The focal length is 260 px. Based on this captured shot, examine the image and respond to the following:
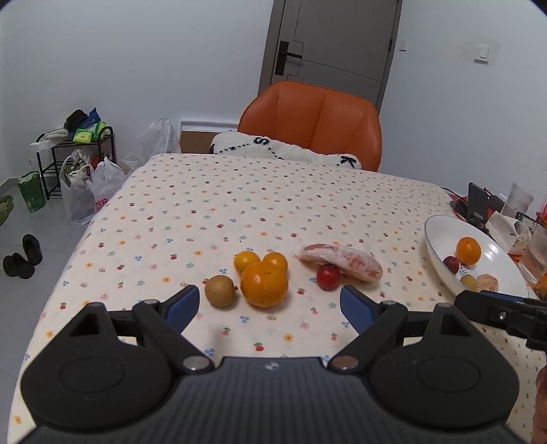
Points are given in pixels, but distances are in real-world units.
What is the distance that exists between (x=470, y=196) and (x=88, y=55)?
2126 mm

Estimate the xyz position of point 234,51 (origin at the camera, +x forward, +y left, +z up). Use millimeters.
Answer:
(1306, 235, 1116)

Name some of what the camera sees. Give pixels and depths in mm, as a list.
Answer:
- small brownish-yellow round fruit [221, 290]: 197 mm
- table [239, 212]: 332 mm
- orange chair [311, 126]: 820 mm
- peeled pink citrus segment [342, 261]: 227 mm
- small red fruit [328, 277]: 235 mm

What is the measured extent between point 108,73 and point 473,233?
6.507 ft

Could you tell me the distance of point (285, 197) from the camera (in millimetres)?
383

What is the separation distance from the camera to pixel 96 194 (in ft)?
3.851

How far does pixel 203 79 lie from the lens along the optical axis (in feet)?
4.544

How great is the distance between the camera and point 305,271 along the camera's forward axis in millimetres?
259

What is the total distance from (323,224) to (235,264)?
151 millimetres

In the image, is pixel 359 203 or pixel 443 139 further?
pixel 443 139

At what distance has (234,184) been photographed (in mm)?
394

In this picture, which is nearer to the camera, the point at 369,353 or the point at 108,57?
the point at 369,353

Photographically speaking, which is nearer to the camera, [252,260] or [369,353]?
[369,353]

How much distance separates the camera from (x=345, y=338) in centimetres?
19.7

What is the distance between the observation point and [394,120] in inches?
57.70

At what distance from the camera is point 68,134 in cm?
122.7

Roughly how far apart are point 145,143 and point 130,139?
334mm

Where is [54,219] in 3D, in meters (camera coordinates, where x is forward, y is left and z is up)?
(1.302, 1.533, 0.066)
